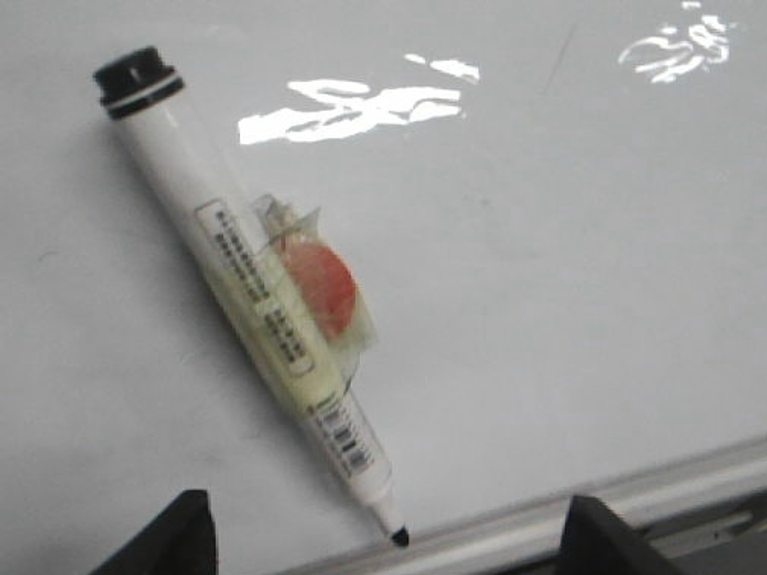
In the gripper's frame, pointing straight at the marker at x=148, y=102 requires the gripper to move up.
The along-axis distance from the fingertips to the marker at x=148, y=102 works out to 0.038 m.
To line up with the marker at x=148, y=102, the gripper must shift left.
